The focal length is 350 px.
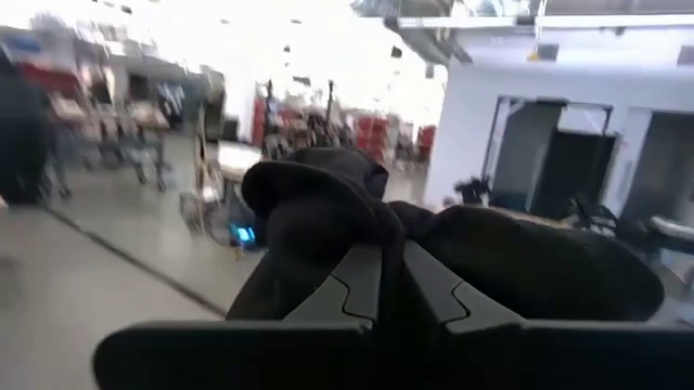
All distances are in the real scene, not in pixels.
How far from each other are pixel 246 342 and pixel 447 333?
37 millimetres

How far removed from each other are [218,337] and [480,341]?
0.114 feet

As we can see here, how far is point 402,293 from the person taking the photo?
3.26 inches

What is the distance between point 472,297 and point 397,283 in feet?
0.07

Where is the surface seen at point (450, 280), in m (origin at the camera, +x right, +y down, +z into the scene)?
(0.022, 0.018, 0.075)

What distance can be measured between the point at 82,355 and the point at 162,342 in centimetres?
238.2

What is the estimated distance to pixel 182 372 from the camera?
0.04 meters

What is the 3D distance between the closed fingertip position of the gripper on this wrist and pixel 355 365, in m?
0.07

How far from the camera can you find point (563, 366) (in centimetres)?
3.6

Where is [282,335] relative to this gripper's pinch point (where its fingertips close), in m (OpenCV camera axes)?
(-0.017, -0.005, -0.074)

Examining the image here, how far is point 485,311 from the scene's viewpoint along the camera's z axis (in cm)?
6.2

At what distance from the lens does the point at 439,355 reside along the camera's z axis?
0.06 m

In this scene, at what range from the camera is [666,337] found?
36mm

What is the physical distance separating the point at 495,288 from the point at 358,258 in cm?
4.6

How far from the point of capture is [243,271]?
114.60 inches

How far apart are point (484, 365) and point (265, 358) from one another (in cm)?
3.0

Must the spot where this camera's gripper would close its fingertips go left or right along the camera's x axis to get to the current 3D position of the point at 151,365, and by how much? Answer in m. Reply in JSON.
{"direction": "left", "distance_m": 0.030}

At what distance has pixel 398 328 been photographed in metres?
0.08

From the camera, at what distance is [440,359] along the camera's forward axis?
0.06m

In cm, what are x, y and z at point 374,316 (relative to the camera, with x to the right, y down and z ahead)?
(0.5, 2.1, 6.0)

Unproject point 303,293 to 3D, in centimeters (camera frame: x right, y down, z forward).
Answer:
(-1.2, 2.7, 9.8)
